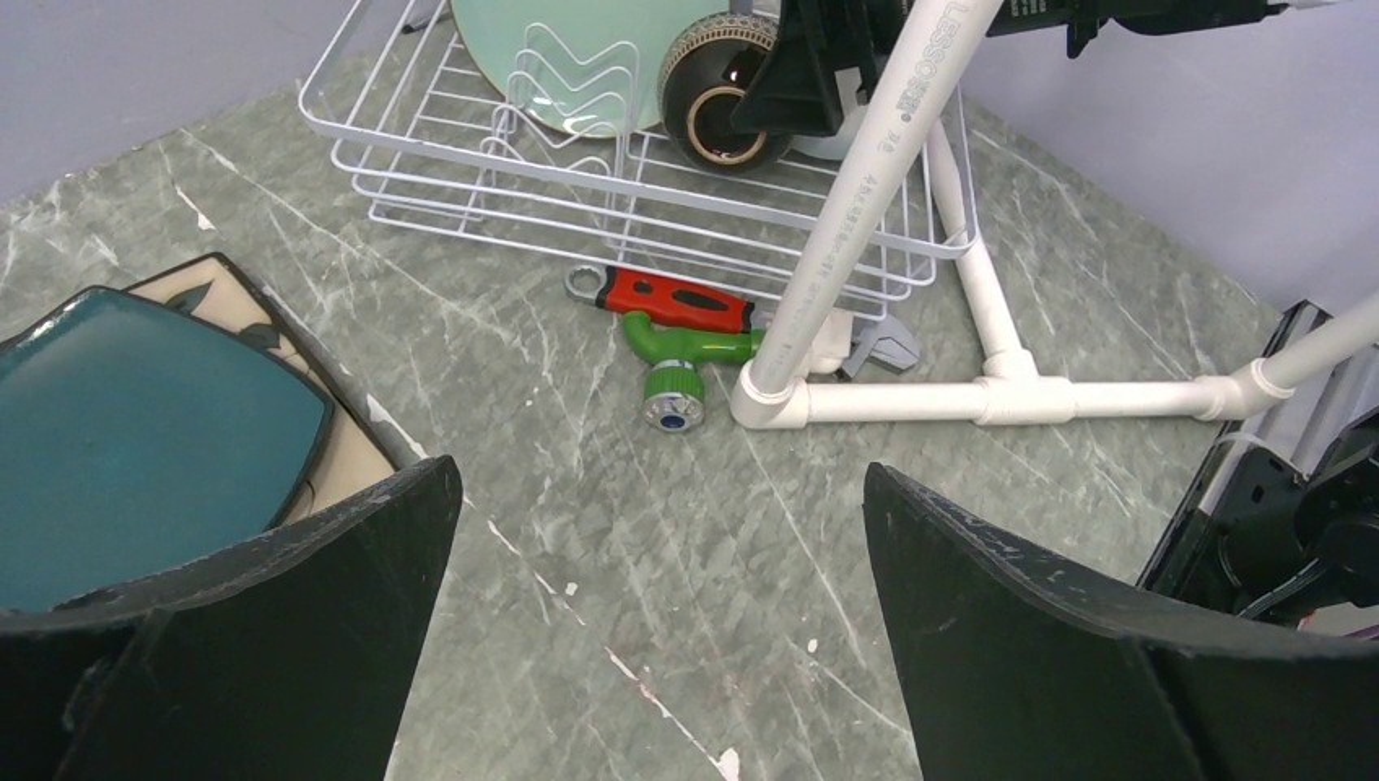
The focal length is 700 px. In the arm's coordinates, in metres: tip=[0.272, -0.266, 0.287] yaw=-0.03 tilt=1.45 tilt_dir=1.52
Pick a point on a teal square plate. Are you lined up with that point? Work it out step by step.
Teal square plate: pixel (165, 427)
Where the gripper would land, going straight down: (597, 691)
Error right in the image ≈ -0.247 m
Error up in the image ≈ 0.121 m
Image right, in the arm's axes = (cos(yaw), sin(yaw)) = (cos(-0.03), sin(-0.03)) = (1.000, -0.030)
Image up, in the arm's axes = (-sin(yaw), cos(yaw)) = (0.030, 1.000)
Move = error right × image right + error up × image up = -0.247 × (1.000, -0.030) + 0.121 × (0.030, 1.000) = (-0.243, 0.128) m
Goal = tip + move = (0.272, -0.266) + (-0.243, 0.128) = (0.029, -0.138) m
Distance to move = √((-0.243)² + 0.128²) = 0.275 m
Lined up (within 0.02 m)? 0.275 ≥ 0.02, so no
